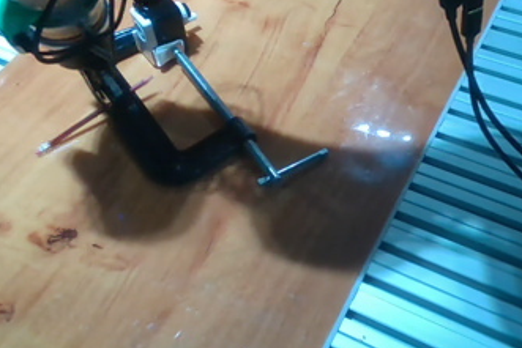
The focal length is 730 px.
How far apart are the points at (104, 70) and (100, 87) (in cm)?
4.6
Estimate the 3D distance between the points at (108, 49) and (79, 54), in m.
0.036
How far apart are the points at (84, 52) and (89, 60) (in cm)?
1.6
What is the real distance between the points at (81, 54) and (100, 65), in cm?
3.3
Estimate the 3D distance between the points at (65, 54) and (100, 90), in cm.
9.5
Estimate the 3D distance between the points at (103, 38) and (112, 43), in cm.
2.4
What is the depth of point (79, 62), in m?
0.824
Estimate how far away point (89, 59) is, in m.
0.826
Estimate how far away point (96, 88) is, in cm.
89.2
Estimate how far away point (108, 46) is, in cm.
83.7
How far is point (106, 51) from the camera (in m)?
0.838
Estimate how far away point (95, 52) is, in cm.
82.4
